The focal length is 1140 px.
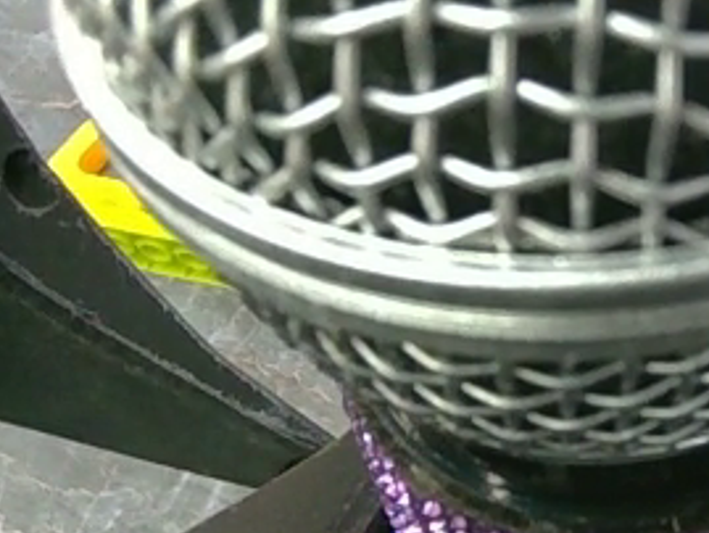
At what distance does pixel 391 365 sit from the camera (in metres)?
0.06

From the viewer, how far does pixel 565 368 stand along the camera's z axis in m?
0.06

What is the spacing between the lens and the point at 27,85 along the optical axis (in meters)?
0.55

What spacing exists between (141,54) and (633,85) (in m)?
0.03

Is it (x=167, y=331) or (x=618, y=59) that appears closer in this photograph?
(x=618, y=59)

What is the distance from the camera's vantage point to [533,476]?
76 millimetres

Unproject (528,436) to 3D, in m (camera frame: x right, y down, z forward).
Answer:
(0.010, 0.010, 0.068)

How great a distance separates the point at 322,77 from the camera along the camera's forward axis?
0.06 metres

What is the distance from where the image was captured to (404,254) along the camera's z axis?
2.26 inches

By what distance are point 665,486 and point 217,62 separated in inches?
1.66

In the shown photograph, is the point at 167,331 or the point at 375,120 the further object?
the point at 167,331

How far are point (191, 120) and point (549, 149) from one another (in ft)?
0.06

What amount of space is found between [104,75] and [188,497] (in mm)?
384

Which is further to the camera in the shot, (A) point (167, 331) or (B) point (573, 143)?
(A) point (167, 331)

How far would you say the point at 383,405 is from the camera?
73mm

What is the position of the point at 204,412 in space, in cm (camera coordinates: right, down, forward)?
(-2.1, 2.2, 18.3)

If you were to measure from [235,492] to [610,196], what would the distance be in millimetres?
389

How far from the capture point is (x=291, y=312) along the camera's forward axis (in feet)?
0.21

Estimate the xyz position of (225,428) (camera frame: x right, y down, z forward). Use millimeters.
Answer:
(-18, 25, 185)

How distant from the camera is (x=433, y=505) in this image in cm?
8.5
